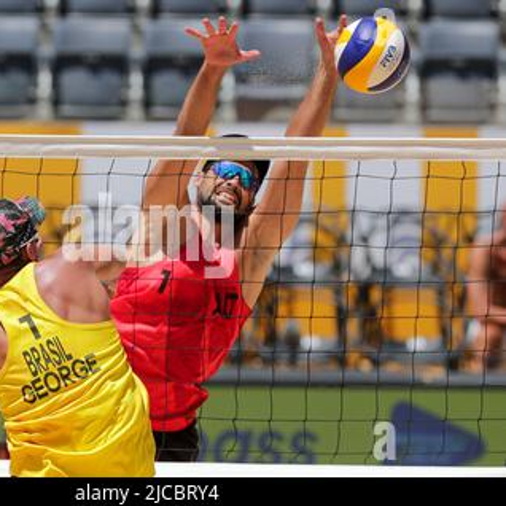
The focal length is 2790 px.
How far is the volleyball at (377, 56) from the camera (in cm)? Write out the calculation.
Endpoints: (378, 10), (378, 93)
Actual size ≈ 30.6 cm
Size in pixels = 93 - 10 = 83 px
Distance from the camera = focal length * actual size / size in pixels = 2790 * 30.6 / 83 = 1028.6 cm
